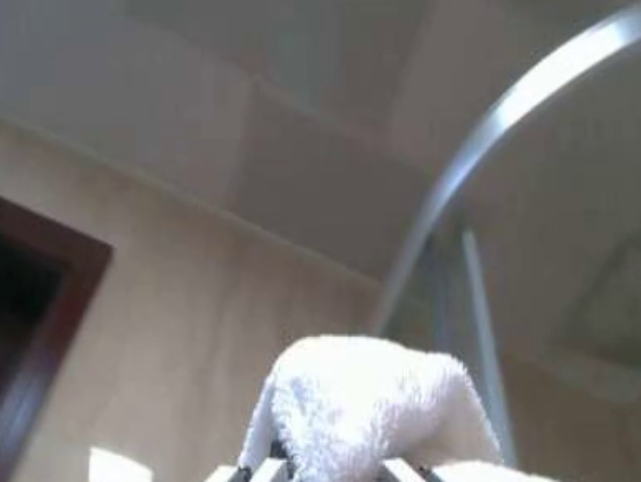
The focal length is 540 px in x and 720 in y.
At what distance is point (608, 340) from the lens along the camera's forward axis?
134.8cm

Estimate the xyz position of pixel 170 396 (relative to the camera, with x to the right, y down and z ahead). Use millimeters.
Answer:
(-287, 224, 1006)

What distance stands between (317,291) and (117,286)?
0.47 meters

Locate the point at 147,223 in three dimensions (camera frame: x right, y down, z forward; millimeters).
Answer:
(-409, -30, 1256)

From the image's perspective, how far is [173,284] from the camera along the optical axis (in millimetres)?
1177

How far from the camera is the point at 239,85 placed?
120.9 centimetres

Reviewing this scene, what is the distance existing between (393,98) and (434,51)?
110 mm

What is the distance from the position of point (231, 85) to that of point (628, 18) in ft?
2.53

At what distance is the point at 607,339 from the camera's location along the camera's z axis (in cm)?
135.4

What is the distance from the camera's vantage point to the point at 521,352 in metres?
1.44

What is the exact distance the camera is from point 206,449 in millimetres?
968

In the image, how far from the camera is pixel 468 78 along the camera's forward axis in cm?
114.6

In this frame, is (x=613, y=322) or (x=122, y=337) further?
(x=613, y=322)

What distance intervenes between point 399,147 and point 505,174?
232mm

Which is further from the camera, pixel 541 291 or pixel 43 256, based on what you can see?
pixel 541 291

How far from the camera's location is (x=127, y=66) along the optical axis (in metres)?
1.22

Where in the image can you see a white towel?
(368, 403)
